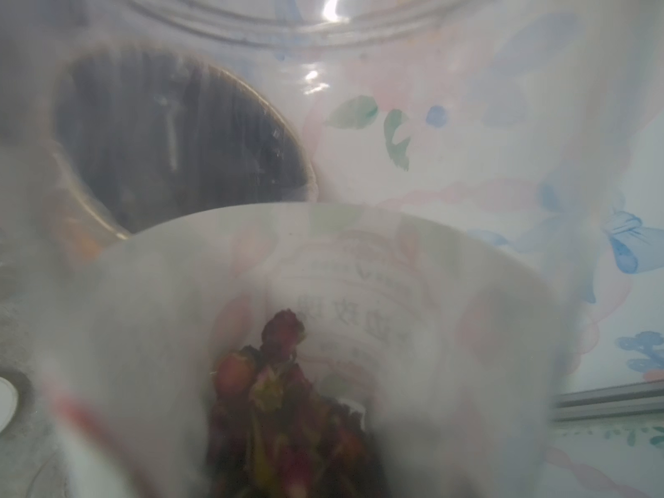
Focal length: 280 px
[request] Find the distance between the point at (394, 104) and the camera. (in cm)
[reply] Somewhere near 39.7cm.
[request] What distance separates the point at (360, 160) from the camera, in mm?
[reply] 438mm or so.
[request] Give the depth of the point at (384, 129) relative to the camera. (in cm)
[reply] 41.2cm from the camera.
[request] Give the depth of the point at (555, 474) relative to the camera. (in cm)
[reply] About 48.7cm.
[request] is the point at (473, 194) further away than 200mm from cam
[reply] yes
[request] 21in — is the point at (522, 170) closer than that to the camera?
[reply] yes
